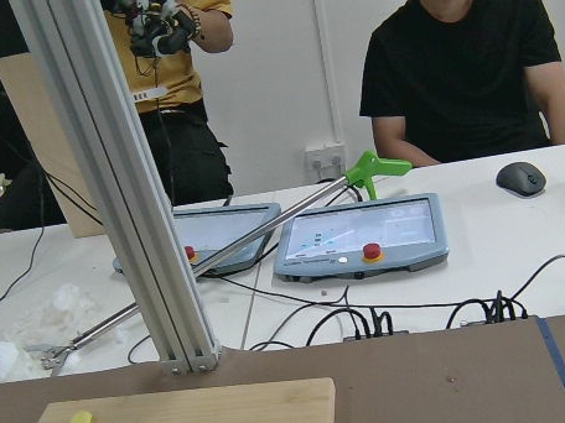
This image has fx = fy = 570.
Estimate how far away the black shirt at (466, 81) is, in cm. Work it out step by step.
True span ≈ 40.8 cm
Edges: (363, 81), (524, 81)
Apparent span = 524 − 363 = 161 px
Distance from the camera = focal length × true span ÷ apparent span = 570 × 40.8 ÷ 161 = 144.4 cm
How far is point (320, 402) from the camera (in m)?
0.578
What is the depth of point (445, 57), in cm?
143.0
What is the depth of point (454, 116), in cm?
148.5
